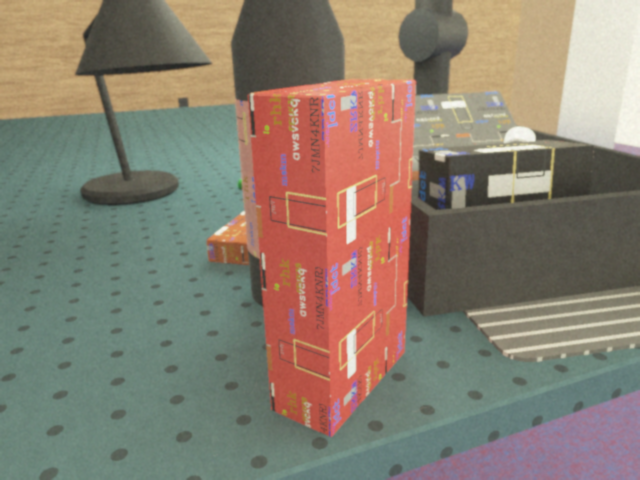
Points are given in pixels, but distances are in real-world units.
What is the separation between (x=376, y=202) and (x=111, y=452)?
0.178 metres

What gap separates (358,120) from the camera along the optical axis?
0.216 metres

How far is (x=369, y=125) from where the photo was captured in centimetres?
22.5

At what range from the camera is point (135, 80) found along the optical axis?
10.569 ft

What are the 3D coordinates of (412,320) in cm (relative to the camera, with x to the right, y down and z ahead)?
(6.5, 5.7, 35.4)

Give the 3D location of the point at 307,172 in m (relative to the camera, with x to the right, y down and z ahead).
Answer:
(-0.005, -0.028, 0.206)

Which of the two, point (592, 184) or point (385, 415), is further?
point (592, 184)

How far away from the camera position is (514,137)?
50.0 centimetres

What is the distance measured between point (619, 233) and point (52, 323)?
16.42 inches

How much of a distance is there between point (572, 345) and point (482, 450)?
1.261 m

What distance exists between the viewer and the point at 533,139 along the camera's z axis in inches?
20.01

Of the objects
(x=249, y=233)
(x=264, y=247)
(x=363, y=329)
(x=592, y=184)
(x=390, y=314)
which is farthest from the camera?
(x=592, y=184)

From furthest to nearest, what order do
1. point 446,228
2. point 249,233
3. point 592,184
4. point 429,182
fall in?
point 592,184
point 429,182
point 249,233
point 446,228

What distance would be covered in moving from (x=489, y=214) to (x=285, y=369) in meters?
0.175

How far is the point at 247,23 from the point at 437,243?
0.607 feet

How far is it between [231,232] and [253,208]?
123 mm

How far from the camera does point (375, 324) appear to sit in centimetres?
27.1

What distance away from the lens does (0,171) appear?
0.832 meters

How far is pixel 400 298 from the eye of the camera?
0.295m

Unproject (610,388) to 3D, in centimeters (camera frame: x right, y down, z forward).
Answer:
(17.6, 9.0, 30.5)

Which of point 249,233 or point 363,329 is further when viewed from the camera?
point 249,233

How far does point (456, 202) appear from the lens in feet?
1.332
